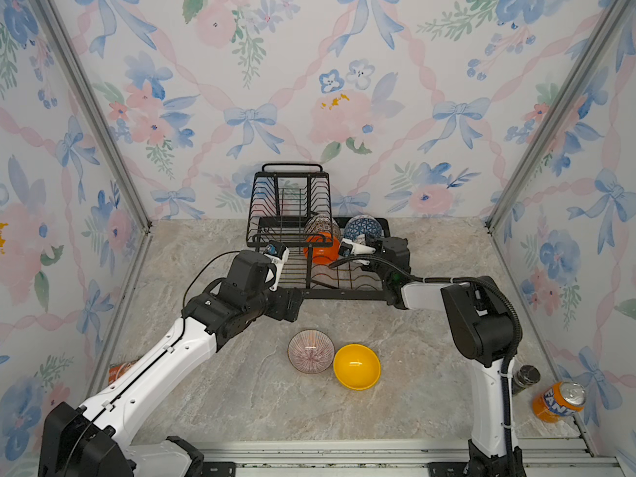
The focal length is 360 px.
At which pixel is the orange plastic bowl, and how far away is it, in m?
(320, 238), 0.837 m
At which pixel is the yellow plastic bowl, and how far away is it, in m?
(357, 366), 0.880 m
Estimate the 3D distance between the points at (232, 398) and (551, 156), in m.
1.055
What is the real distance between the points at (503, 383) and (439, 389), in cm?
29.6
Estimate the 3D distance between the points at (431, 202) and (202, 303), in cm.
91.4
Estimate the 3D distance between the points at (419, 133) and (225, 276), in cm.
69.3
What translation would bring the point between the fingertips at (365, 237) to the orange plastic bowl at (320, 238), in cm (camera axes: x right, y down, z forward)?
-14.4, 1.7, -22.3
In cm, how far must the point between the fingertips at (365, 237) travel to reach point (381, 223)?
9.3
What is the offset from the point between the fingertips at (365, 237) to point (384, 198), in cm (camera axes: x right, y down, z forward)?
8.8, -13.9, 14.1
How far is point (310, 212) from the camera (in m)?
1.132
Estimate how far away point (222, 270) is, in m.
1.106
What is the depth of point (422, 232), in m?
1.214
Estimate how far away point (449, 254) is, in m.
1.156
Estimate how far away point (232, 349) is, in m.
0.942
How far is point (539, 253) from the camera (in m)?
1.047
